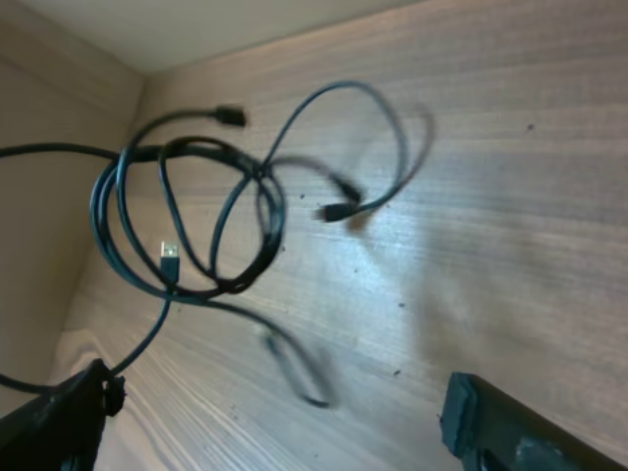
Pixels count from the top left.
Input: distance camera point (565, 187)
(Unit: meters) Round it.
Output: Around 0.35 meters.
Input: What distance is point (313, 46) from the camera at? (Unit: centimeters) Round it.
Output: Around 59 centimeters.
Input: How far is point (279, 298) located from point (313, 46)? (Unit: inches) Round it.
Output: Around 14 inches.
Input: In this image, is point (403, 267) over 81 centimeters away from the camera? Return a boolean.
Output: False
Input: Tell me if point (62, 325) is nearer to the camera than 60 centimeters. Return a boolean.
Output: False
